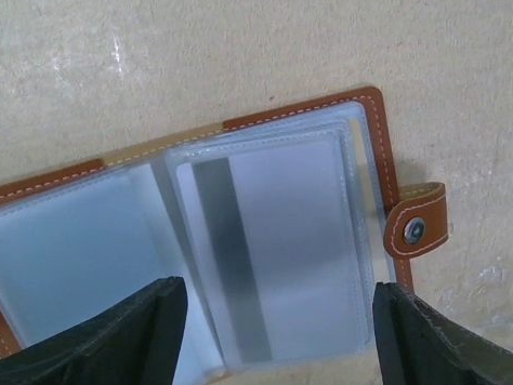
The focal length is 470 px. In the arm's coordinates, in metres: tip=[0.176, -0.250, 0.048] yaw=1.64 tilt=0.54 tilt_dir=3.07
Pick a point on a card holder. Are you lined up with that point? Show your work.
Card holder: pixel (257, 207)
Spot straight below the gripper: (276, 258)
Offset right in the picture ≈ -0.007 m
Offset up in the picture ≈ 0.021 m
Picture right, in the arm's axes = (cos(yaw), sin(yaw)) = (cos(1.64), sin(1.64)) = (-0.069, 0.998)
Picture up, in the arm's axes = (-sin(yaw), cos(yaw)) = (-0.998, -0.069)
Move = offset right * picture right + offset up * picture up = -0.007 * (-0.069, 0.998) + 0.021 * (-0.998, -0.069) = (-0.020, -0.008) m
Goal = tip + move = (0.176, -0.250) + (-0.020, -0.008) = (0.156, -0.258) m
Distance to move = sqrt((-0.020)^2 + (-0.008)^2) = 0.022 m
Lined up (within 0.02 m)? 0.022 >= 0.02, so no
